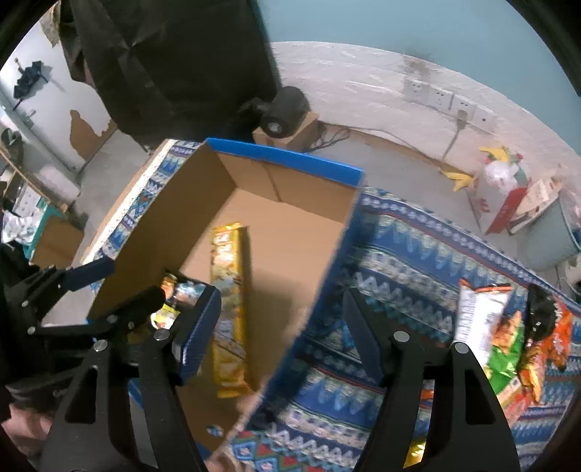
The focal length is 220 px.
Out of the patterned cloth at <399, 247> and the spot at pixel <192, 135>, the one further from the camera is the spot at pixel <192, 135>.
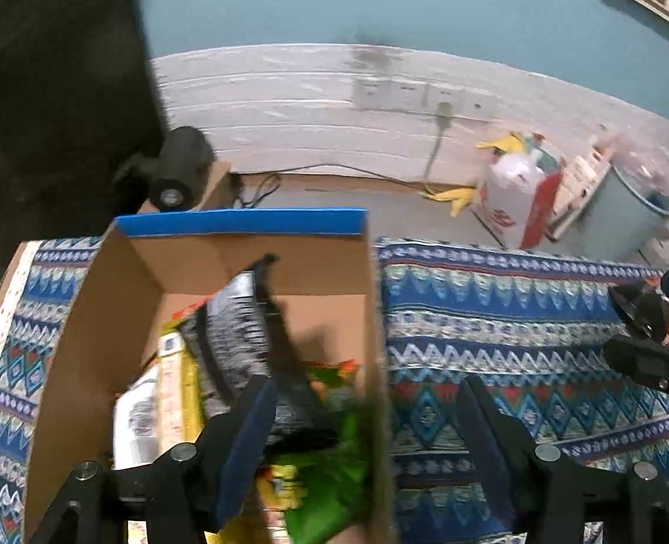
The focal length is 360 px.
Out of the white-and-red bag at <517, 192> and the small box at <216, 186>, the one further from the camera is the small box.
